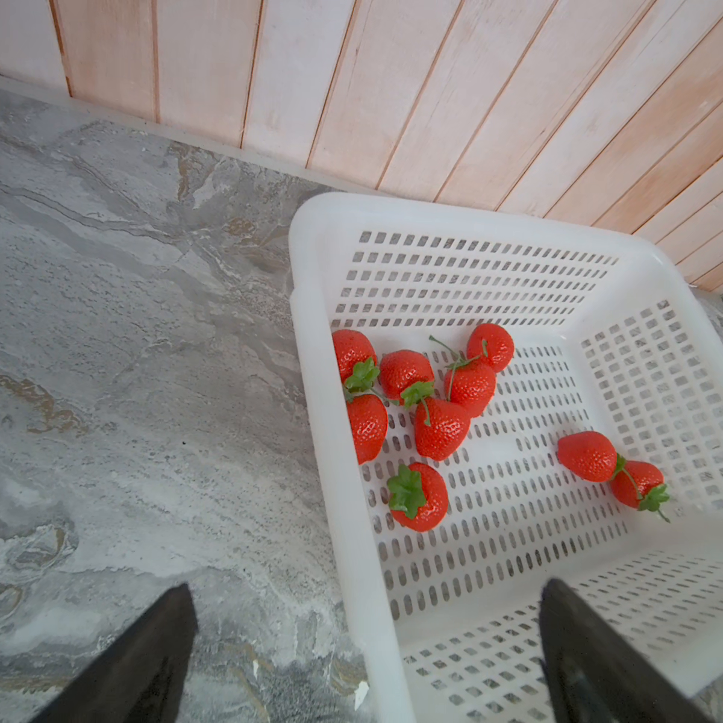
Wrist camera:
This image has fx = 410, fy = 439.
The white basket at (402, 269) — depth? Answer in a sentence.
Measured from the camera, the white basket is 10.7 in away.
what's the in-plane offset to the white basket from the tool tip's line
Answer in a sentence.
To aim the arm at the white basket, jog it 1.0 in right and 0.8 in up.
